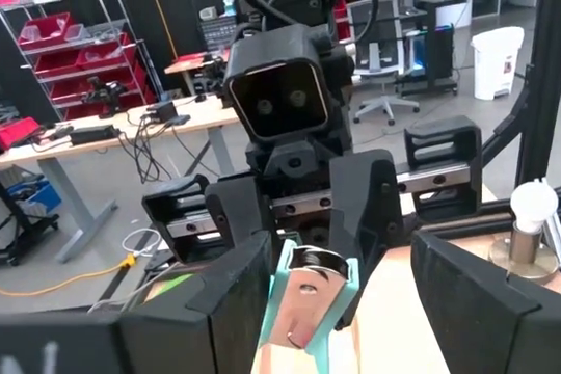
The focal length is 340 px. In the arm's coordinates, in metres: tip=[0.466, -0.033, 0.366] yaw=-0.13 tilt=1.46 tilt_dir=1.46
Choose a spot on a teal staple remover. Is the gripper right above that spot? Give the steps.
Teal staple remover: pixel (314, 286)
Going straight down, the gripper lands at: (353, 304)
Error right in the image ≈ -0.010 m
Error up in the image ≈ -0.019 m (measured in the arm's xy plane; from this camera angle, the point appears above the landing spot)
Image right, in the arm's axes = (cos(yaw), sin(yaw)) = (cos(-0.13), sin(-0.13)) = (0.992, -0.130)
Image up, in the arm's axes = (-sin(yaw), cos(yaw)) = (0.130, 0.992)
Move = error right × image right + error up × image up = -0.010 × (0.992, -0.130) + (-0.019) × (0.130, 0.992) = (-0.012, -0.018) m
New position = tip + move = (0.466, -0.033) + (-0.012, -0.018) = (0.454, -0.051) m
Distance to move = √((-0.012)² + (-0.018)²) = 0.022 m
Lined up (within 0.02 m)? 0.022 ≥ 0.02, so no
